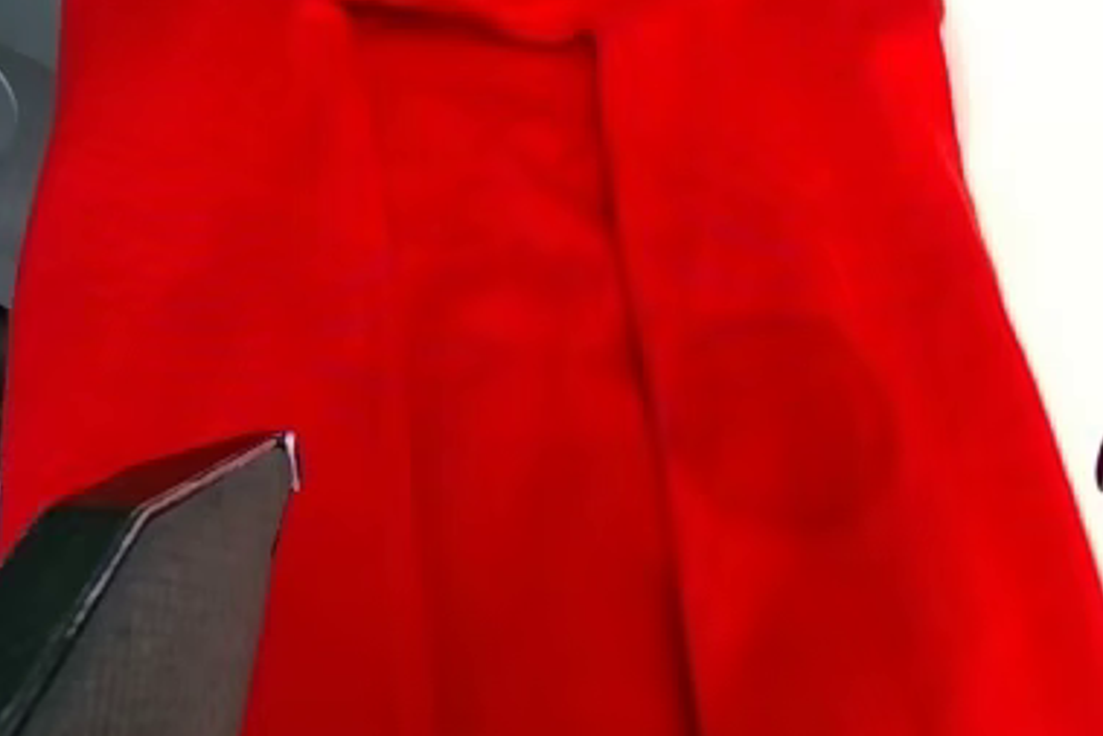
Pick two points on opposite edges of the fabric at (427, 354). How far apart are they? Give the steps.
Real size ≈ 16.8 cm
Edges: (13, 354), (1020, 354)
Size in pixels = 1020 - 13 = 1007 px
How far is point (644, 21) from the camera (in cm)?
23.9
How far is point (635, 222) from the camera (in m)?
0.21
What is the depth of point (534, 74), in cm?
23.3
